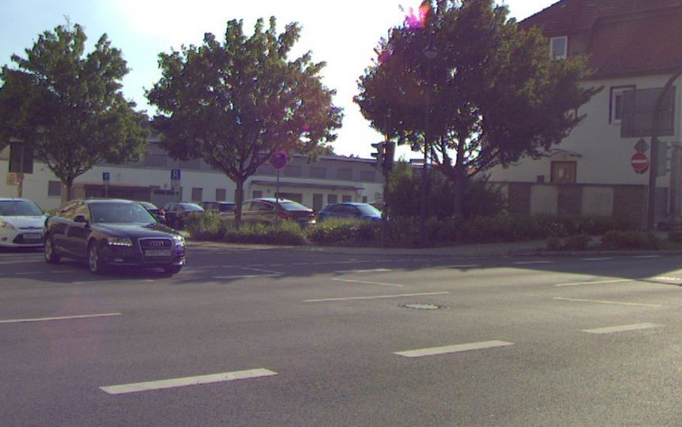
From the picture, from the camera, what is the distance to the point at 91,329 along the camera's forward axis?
322 inches

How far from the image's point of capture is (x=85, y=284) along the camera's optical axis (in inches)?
474

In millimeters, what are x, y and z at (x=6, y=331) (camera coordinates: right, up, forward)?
(-3483, -1194, 7797)

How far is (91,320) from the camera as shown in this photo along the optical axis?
28.6ft

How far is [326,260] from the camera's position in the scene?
17822mm

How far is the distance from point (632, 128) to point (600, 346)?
22.1 m

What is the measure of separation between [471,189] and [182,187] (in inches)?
1093

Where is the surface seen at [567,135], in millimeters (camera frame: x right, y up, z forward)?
(10080, 3410, 37534)

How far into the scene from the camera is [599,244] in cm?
2571

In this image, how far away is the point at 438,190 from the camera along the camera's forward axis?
31365 mm

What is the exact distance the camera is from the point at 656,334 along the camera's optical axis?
30.5ft

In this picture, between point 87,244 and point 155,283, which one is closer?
point 155,283

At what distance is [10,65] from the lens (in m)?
34.9

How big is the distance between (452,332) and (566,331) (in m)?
1.38

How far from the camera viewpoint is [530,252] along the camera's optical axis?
22512mm

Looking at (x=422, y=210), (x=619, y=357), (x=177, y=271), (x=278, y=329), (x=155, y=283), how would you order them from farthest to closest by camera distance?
1. (x=422, y=210)
2. (x=177, y=271)
3. (x=155, y=283)
4. (x=278, y=329)
5. (x=619, y=357)

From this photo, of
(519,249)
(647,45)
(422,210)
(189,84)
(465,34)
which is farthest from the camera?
(647,45)

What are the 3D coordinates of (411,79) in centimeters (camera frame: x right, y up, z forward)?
(248, 470, 2909)

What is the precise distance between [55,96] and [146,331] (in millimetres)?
29899

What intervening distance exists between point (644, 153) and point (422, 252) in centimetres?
1069

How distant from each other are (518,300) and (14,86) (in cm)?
3042

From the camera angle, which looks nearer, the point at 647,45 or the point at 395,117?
the point at 395,117

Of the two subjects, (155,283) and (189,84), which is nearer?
(155,283)
